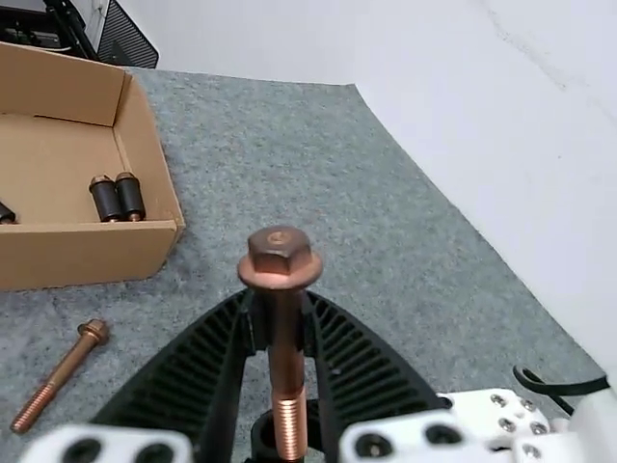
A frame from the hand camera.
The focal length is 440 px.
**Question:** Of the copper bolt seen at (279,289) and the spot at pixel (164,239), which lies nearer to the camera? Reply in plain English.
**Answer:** The closer one is the copper bolt seen at (279,289).

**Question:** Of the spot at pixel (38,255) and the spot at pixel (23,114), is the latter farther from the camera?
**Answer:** Yep

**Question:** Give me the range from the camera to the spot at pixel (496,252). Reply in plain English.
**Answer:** Somewhere near 24 inches.

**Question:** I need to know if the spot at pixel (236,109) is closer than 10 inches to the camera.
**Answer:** Nope

